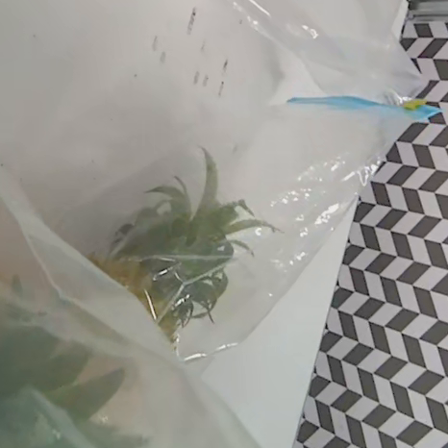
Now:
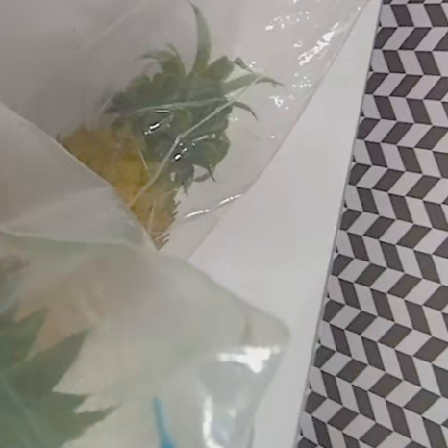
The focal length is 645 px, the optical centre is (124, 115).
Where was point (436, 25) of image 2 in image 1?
[424, 166]
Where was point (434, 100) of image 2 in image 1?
[417, 237]
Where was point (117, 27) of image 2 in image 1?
[132, 159]
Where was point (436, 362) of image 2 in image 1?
out of view
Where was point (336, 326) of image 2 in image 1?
out of view
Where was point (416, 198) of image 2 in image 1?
[395, 331]
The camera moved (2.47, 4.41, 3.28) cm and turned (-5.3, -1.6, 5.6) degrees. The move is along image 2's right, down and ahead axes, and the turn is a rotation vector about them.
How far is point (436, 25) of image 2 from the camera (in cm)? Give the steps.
In image 1: (424, 166)
Lens distortion: small, but non-square pixels can throw off triangulation
Estimated depth ~ 69.6 cm
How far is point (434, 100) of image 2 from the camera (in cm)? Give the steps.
In image 1: (417, 237)
Lens distortion: small, but non-square pixels can throw off triangulation
Estimated depth ~ 68.8 cm
